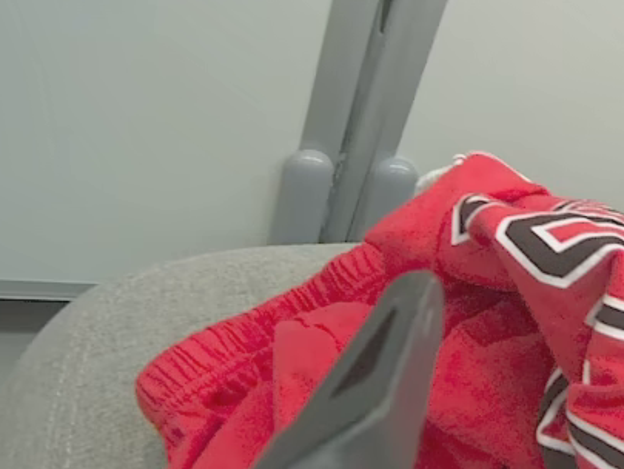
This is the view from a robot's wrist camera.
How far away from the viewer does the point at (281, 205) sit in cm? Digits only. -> 69.2
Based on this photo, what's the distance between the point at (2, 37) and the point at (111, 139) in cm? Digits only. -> 9.9
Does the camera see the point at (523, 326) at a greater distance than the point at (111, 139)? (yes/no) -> No.
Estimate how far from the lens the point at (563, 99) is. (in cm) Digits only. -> 64.1
